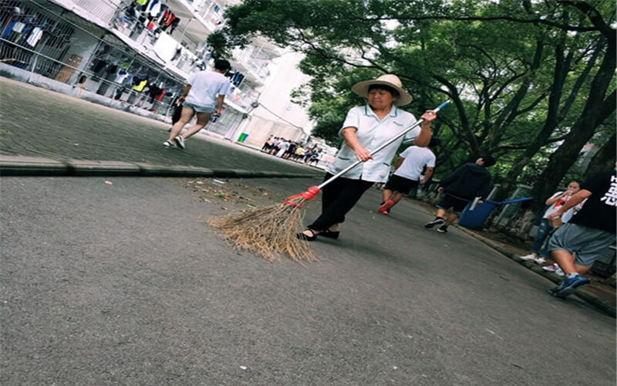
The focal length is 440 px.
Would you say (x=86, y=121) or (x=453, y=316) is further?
(x=86, y=121)

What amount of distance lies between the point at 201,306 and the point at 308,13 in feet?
37.2

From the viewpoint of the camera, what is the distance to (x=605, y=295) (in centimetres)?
720

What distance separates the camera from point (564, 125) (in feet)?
69.8

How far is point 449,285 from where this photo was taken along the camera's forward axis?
4637mm

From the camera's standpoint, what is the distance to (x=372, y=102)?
15.5ft

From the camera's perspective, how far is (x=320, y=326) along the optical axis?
2.50 m

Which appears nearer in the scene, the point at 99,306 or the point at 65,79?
the point at 99,306

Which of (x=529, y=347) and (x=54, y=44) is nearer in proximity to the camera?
(x=529, y=347)

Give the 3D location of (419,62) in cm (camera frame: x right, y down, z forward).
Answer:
(400, -469, 1593)

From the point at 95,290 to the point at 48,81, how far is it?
57.4ft

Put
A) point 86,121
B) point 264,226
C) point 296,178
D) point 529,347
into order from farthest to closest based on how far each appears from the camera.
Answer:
point 296,178 → point 86,121 → point 264,226 → point 529,347

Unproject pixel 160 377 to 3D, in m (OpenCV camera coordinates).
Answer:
(-0.54, 0.67, 1.60)

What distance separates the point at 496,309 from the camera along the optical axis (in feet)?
13.7

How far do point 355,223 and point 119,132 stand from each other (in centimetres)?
527

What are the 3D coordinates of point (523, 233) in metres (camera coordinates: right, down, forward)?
(5.74, 1.08, 11.80)

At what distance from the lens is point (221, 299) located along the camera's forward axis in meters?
2.44

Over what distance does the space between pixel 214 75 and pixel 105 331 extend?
730cm

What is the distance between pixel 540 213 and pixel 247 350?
1187 centimetres

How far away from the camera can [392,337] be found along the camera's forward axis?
105 inches

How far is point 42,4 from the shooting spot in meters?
16.9

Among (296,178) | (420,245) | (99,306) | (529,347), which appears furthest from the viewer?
(296,178)

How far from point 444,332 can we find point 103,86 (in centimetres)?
2218
